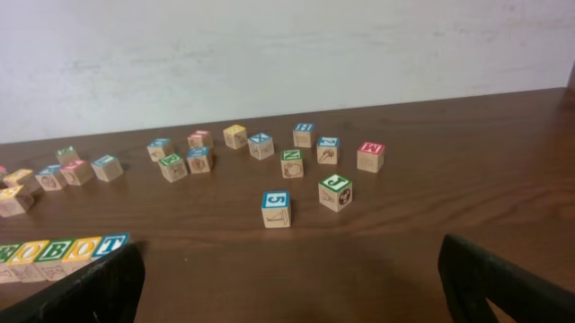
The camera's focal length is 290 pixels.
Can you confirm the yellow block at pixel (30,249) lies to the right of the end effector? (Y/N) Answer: N
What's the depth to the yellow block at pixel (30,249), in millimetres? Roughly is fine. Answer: 308
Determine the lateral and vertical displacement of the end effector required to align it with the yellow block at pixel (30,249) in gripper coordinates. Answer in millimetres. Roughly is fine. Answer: left: 271, down: 144
